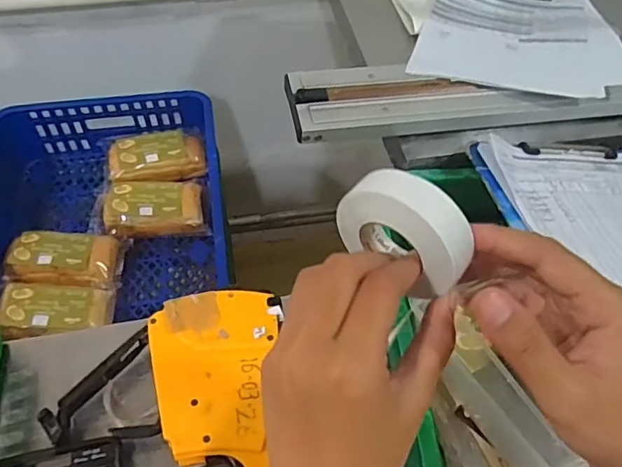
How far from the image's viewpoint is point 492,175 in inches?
21.84

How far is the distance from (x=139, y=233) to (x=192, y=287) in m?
0.142

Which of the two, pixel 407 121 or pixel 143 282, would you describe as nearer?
pixel 407 121

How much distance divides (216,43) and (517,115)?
0.903 metres

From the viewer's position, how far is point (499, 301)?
0.704ft

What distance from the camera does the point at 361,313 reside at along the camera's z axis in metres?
0.214

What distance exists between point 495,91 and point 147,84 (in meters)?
1.030

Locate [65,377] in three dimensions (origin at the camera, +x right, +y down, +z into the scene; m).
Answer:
(-0.259, 0.152, 0.575)

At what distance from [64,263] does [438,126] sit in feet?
2.239

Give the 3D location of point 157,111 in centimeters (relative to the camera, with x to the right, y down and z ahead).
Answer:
(-31.5, -25.0, 112.1)

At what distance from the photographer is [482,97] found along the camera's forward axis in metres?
0.626

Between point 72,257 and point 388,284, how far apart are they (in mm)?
850

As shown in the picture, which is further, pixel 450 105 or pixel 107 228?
pixel 107 228

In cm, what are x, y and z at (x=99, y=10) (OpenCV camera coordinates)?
(-49.0, -51.7, 126.4)

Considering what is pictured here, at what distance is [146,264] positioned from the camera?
3.356 ft

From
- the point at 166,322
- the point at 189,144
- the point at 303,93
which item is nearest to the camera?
the point at 166,322

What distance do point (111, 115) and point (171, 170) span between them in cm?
16.9

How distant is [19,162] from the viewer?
3.618ft

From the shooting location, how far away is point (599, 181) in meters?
0.570

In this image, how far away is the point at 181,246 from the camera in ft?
3.490

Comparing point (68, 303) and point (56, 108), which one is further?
point (56, 108)

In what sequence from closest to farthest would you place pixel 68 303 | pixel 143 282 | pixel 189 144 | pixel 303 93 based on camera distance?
1. pixel 303 93
2. pixel 68 303
3. pixel 143 282
4. pixel 189 144

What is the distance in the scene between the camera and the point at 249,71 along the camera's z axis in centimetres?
137.0
